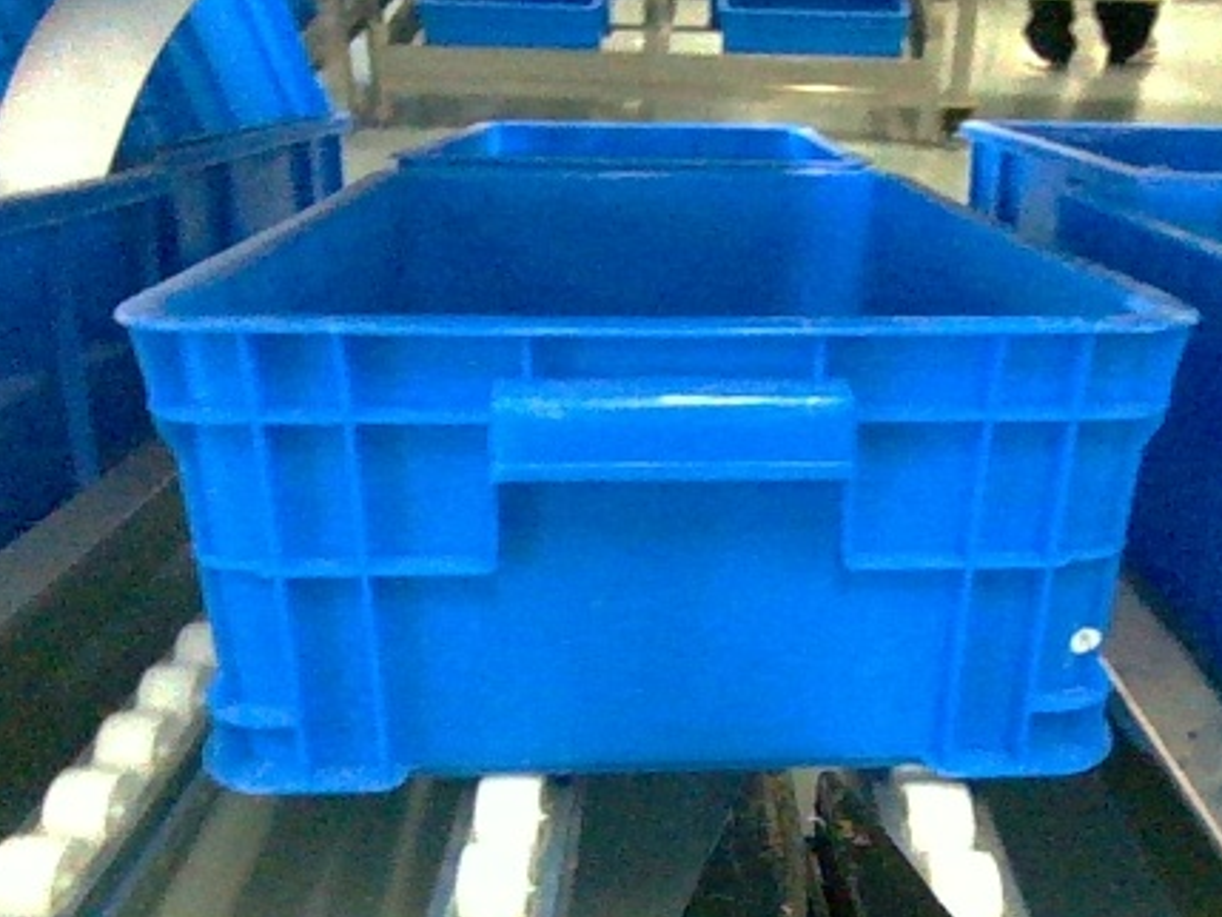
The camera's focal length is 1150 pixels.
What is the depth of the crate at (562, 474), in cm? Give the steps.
Actual span ≈ 29.0 cm
Edges: (187, 484), (1139, 460)
Span in the image = √((1139 − 187)² + (484 − 460)²) = 952 px
Distance from the camera = focal length × actual span / span in the image = 1150 × 29.0 / 952 = 35.0 cm
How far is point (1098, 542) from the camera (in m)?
0.37
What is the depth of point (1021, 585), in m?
0.37
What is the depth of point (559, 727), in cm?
38.3
